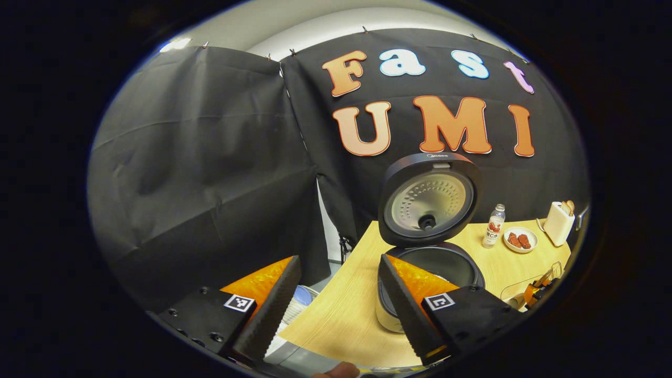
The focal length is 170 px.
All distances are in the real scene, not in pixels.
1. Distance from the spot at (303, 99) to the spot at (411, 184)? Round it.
101 centimeters.
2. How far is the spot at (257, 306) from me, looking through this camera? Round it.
6 centimeters.
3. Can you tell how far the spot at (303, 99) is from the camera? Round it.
95 centimeters.
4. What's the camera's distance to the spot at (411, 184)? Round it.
29 centimeters.
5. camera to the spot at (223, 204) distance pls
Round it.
53 centimeters.
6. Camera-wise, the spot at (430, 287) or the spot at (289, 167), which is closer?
The spot at (430, 287).
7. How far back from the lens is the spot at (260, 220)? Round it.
70 centimeters.
